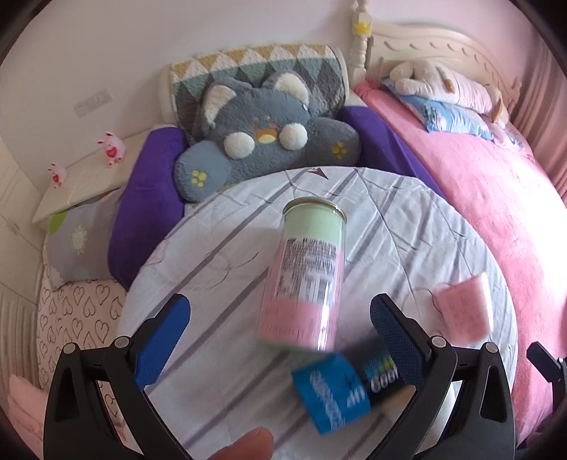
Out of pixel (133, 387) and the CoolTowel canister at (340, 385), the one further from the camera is the CoolTowel canister at (340, 385).
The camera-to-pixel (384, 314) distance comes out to 3.7in.
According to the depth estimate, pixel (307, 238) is 7.0in from the camera.
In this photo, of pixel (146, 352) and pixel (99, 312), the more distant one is pixel (99, 312).
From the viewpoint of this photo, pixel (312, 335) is 5.5in away.
